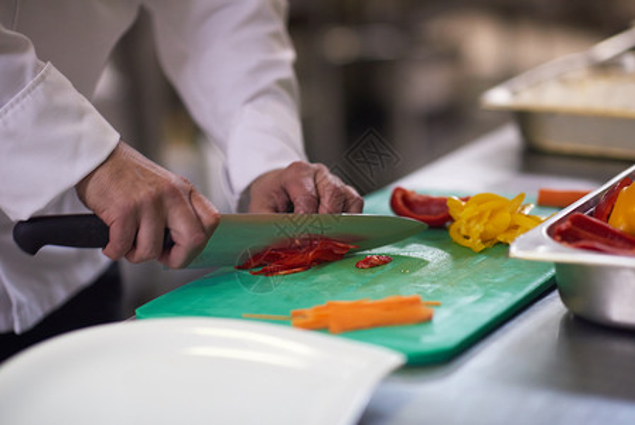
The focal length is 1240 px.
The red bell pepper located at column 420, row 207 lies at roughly 129.3cm from the camera.
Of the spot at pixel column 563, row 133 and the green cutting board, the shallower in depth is the green cutting board.
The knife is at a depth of 113.1cm.
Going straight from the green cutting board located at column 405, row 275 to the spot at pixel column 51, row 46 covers 44.4cm.
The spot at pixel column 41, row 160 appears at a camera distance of 110.3cm.
